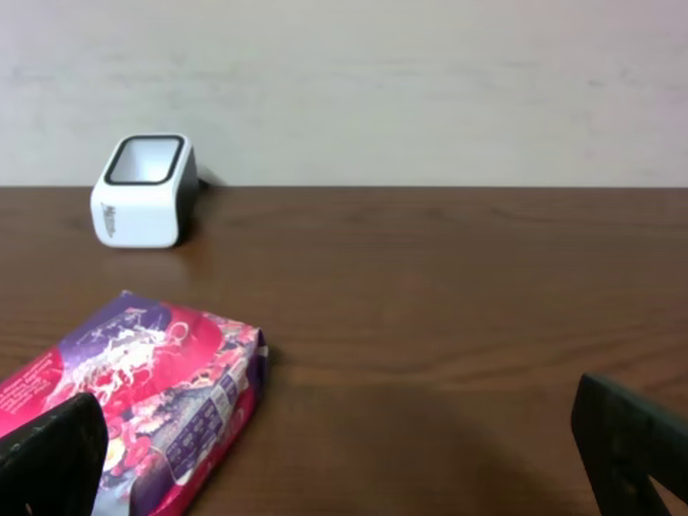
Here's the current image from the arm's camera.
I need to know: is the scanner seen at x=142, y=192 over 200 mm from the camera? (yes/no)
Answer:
Yes.
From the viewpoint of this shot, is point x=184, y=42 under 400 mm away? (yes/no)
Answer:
No.
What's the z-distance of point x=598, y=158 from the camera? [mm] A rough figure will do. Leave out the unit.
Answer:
566
